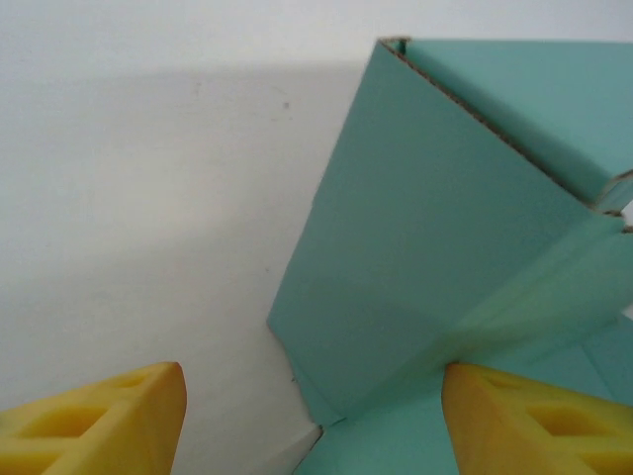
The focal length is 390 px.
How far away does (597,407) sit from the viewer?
69 mm

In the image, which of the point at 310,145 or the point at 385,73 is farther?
the point at 310,145

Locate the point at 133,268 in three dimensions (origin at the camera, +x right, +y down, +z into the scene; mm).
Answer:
(-58, 10, 125)

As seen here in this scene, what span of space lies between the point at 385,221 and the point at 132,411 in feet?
0.190

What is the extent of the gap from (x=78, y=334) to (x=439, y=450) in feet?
0.418

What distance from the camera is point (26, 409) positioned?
6.9 centimetres

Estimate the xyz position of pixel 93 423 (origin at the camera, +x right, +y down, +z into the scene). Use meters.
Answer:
(-0.041, 0.035, 0.072)

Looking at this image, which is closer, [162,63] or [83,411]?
[83,411]

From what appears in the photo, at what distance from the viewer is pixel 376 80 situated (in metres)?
0.066

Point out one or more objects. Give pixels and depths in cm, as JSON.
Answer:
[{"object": "paper box", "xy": [425, 227], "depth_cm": 6.8}, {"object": "white table", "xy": [129, 198], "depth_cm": 13.3}]

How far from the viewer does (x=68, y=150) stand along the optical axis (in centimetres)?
13.1

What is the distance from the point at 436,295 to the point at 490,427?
2.7cm

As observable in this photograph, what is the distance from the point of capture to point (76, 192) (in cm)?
12.7

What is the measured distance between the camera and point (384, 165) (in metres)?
0.071

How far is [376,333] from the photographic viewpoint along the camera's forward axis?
90 millimetres

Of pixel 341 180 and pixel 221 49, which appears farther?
pixel 221 49

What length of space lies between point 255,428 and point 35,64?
0.148m

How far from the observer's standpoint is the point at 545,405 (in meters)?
0.071
